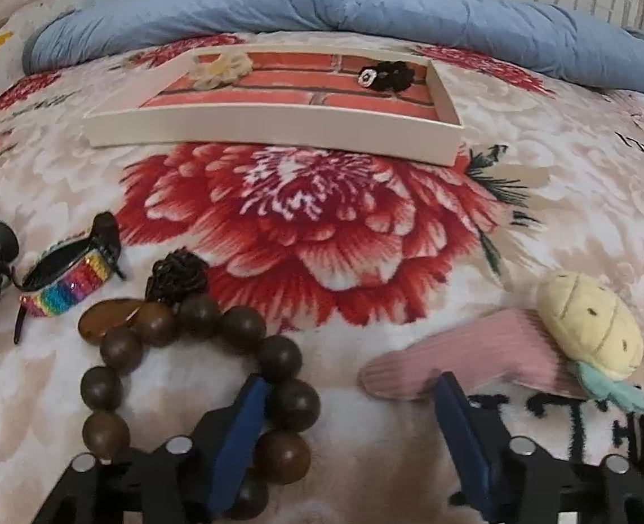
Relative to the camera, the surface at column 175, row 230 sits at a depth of 18.5 cm.
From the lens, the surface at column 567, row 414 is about 11.0 cm away.
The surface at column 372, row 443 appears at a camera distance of 10.8 cm.
